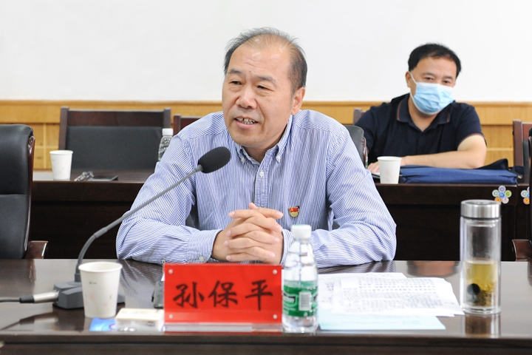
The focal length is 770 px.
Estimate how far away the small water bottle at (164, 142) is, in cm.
249.0
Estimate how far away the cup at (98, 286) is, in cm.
135.7
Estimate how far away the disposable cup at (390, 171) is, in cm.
242.0
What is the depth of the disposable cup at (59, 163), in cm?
252.0
